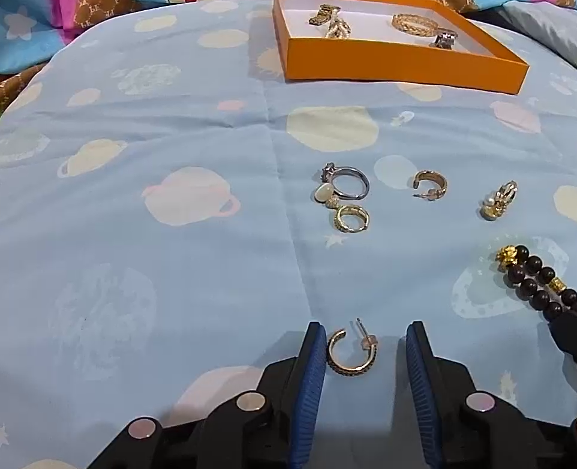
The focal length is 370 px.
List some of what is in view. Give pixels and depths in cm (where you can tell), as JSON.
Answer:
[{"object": "orange tray", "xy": [400, 70], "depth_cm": 24.6}, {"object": "pearl clip earring", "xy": [499, 201], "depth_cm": 16.7}, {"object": "gold hoop earring", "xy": [352, 355]}]

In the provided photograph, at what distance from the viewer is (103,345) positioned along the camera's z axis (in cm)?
12.4

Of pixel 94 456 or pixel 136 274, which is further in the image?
pixel 136 274

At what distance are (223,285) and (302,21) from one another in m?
0.32

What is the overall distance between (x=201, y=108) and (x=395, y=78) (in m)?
0.14

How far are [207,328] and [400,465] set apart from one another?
81 millimetres

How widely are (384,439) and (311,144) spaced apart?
0.15 m

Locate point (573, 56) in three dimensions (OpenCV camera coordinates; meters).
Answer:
(0.373, -0.251, 0.347)

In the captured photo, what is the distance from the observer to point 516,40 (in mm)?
395

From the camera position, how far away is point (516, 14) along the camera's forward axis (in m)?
0.43

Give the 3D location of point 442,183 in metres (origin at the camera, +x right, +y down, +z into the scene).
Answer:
(0.080, -0.027, 0.180)

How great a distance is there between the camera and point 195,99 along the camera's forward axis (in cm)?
23.3

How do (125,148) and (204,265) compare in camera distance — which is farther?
(125,148)

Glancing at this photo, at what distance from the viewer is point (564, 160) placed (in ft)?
0.66

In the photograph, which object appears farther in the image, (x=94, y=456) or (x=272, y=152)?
(x=272, y=152)

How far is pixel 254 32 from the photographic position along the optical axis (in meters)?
0.32

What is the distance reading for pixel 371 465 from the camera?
97 millimetres

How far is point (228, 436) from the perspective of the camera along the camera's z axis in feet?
0.23
